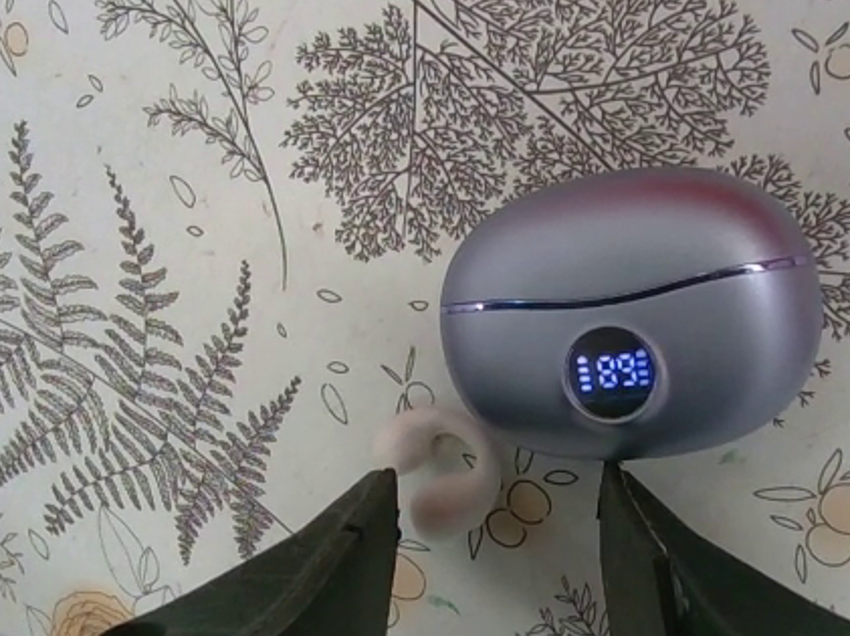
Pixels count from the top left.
Question: The charging case — how wide is it in reality?
A: 61 mm
B: 237 mm
C: 468 mm
D: 120 mm
Answer: A

Question: How far does the charging case lie from the point of view of this shot?
A: 27 mm
B: 57 mm
C: 121 mm
D: 13 mm
Answer: C

